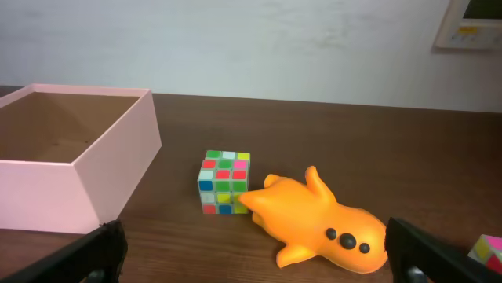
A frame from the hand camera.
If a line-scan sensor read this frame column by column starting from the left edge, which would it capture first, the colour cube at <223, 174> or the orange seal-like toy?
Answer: the colour cube
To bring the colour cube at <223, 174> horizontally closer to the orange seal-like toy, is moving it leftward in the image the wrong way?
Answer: yes
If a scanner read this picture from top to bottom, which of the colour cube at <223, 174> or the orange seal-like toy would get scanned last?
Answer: the orange seal-like toy
